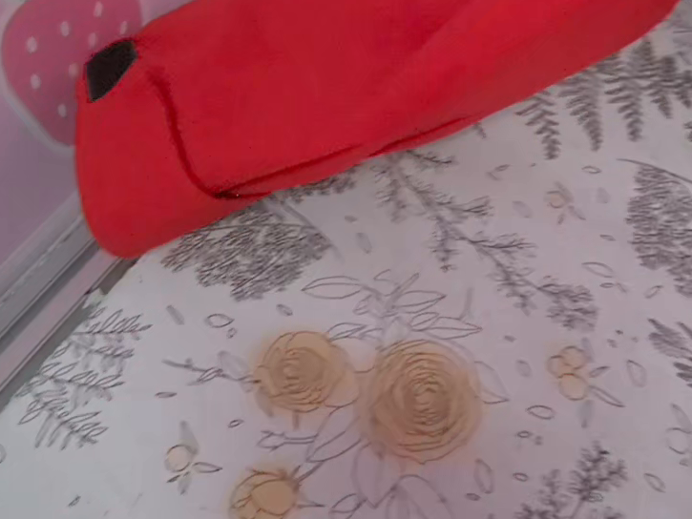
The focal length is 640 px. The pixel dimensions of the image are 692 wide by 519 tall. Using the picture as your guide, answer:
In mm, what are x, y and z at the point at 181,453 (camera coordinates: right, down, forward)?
(-47, 55, 207)

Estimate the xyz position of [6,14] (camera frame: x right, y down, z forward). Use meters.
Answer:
(-0.113, -0.079, 0.242)

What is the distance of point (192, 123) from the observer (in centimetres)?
22.1

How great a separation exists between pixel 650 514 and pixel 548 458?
33 millimetres

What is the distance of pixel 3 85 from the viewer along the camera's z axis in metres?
0.252

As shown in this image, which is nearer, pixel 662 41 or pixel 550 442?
pixel 550 442

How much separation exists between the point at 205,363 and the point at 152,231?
0.147 ft

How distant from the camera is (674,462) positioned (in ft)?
0.606

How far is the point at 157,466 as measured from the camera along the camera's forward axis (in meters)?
0.206

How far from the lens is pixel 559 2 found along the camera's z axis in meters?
0.191

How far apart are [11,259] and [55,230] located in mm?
19

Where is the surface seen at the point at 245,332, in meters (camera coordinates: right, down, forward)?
(-0.031, 0.023, 0.223)

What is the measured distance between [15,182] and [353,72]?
0.456 feet

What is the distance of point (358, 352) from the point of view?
8.46 inches

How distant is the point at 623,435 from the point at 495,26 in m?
0.126

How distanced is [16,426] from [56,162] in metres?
0.107

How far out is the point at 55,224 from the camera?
0.289m

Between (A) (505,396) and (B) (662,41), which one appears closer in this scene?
(A) (505,396)

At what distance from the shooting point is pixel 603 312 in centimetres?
21.0

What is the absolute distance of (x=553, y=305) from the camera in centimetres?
21.4
